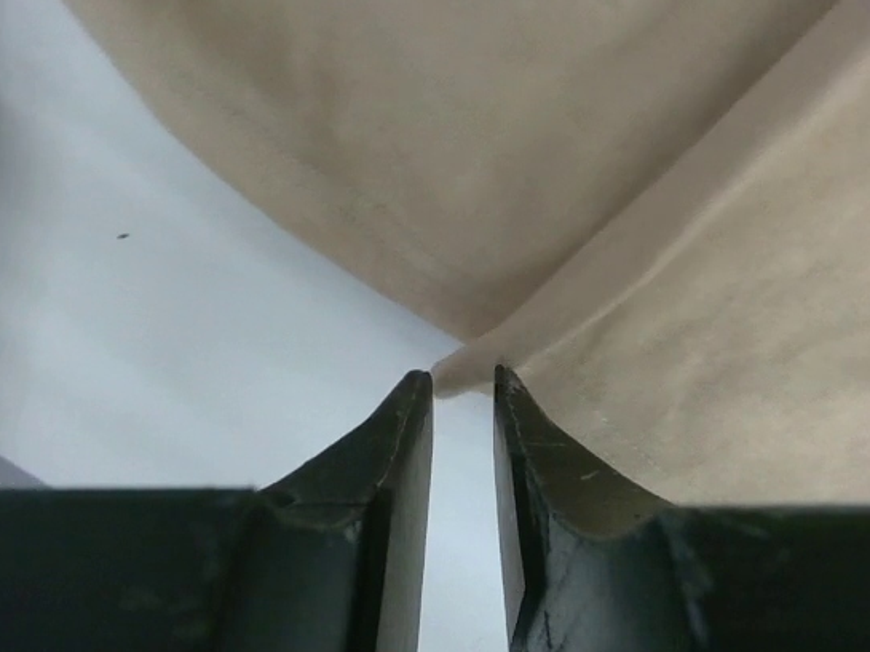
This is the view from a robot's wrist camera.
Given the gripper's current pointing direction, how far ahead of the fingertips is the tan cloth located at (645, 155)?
About 2.5 cm.
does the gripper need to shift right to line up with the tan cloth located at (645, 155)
yes
